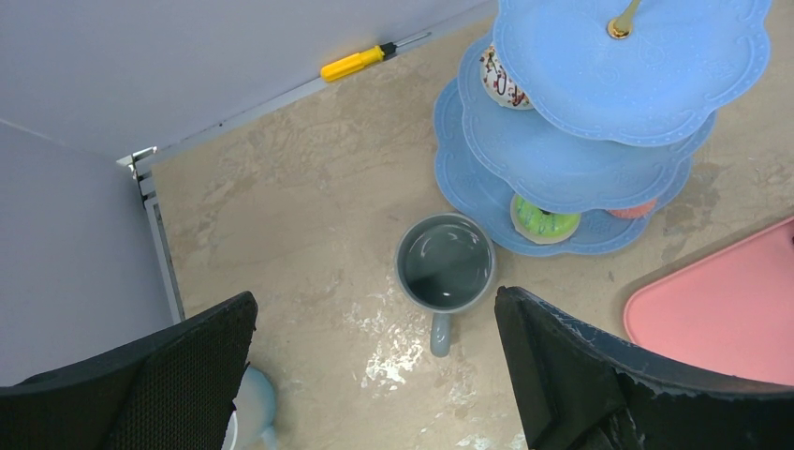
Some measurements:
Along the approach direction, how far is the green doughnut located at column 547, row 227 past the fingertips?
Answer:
18.4 cm
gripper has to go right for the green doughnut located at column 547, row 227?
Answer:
Yes
